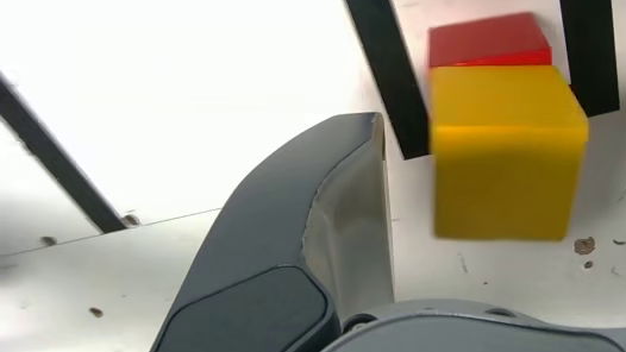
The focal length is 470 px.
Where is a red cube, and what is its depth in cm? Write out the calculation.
Pixel: (488, 41)
Endpoints: (429, 42), (547, 38)
Apparent span = √((547 - 429)² + (42 - 38)²) = 118 px
Actual span ≈ 4.2 cm
Distance = focal length · actual span / apparent span = 470 · 4.2 / 118 = 16.7 cm
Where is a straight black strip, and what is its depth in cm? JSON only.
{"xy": [48, 155], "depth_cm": 24.4}
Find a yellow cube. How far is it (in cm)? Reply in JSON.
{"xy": [506, 155], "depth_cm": 12.0}
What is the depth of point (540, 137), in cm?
11.6
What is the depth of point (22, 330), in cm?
34.3
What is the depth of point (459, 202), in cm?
13.0
